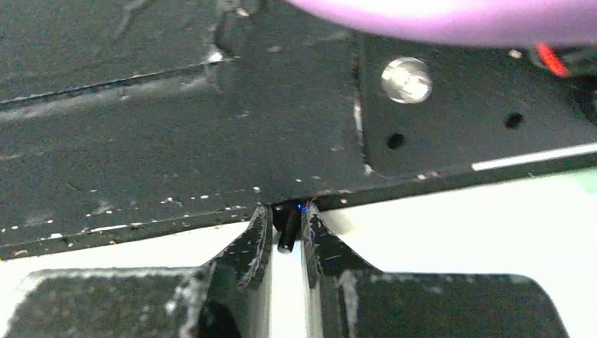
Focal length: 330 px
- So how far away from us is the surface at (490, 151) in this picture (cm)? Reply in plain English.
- Seen from the camera, the surface at (490, 151) lies at a depth of 11.9 cm.
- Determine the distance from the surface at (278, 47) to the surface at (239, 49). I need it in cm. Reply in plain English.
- The 3D distance between the surface at (278, 47) and the surface at (239, 49) comes to 1.2 cm.
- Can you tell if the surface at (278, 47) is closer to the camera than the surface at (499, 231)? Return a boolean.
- true
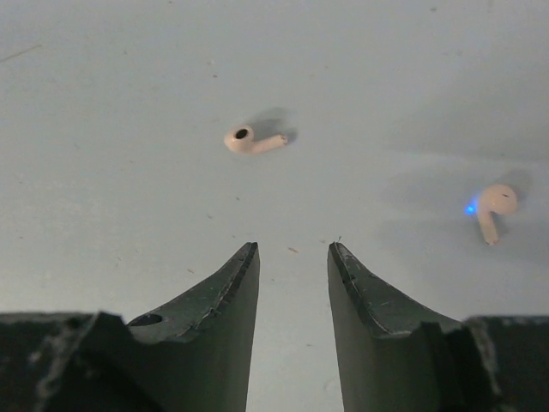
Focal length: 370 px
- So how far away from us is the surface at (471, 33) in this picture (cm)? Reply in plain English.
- Seen from the camera, the surface at (471, 33) lies at a depth of 17.3 cm.
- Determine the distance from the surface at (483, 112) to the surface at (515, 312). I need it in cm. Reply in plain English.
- The 3D distance between the surface at (483, 112) and the surface at (515, 312) comes to 10.9 cm.
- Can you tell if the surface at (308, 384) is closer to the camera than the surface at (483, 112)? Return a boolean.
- false
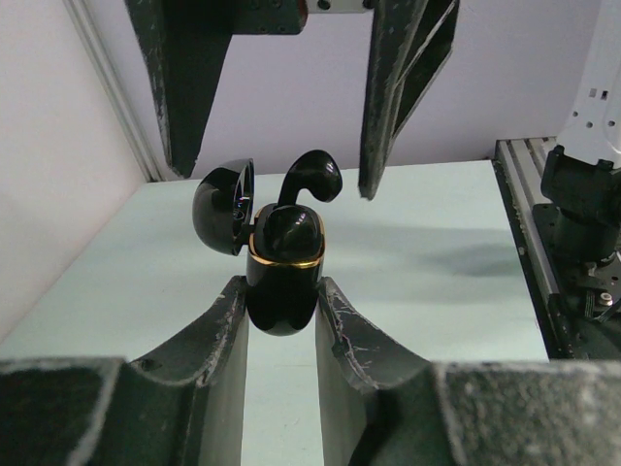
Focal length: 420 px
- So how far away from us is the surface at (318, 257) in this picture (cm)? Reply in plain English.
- Seen from the camera, the surface at (318, 257) lies at a depth of 12.1 cm.
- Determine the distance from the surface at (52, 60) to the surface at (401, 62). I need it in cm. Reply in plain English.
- The 3D distance between the surface at (52, 60) and the surface at (401, 62) comes to 77.5 cm.
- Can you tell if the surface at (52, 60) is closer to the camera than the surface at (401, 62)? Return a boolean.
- false
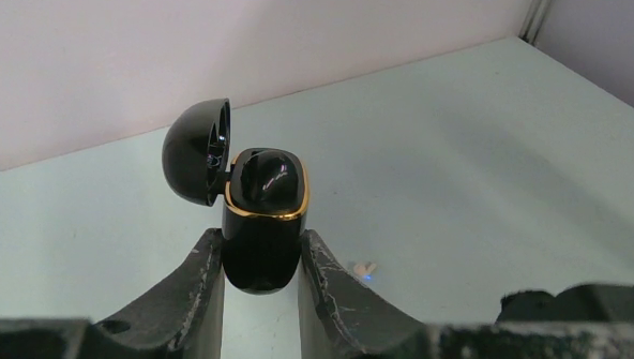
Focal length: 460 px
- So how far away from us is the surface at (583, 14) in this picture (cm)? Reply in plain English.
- Seen from the camera, the surface at (583, 14) lies at a depth of 95.9 cm.
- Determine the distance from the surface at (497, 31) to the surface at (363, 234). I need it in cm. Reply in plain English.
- The 3D distance between the surface at (497, 31) and the surface at (363, 234) comes to 63.5 cm.
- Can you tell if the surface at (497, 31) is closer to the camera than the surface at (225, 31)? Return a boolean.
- false
